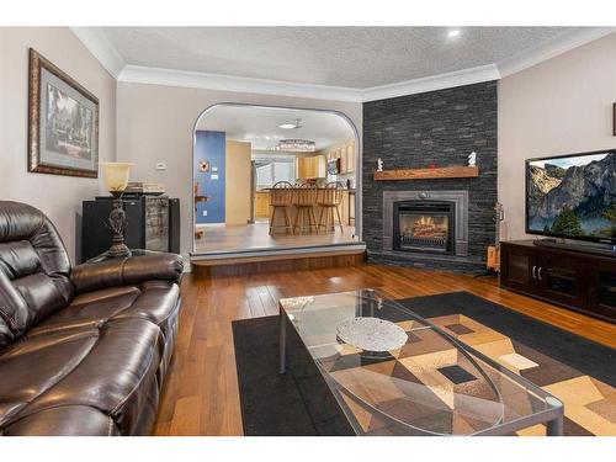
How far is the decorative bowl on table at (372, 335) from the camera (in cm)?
169.3
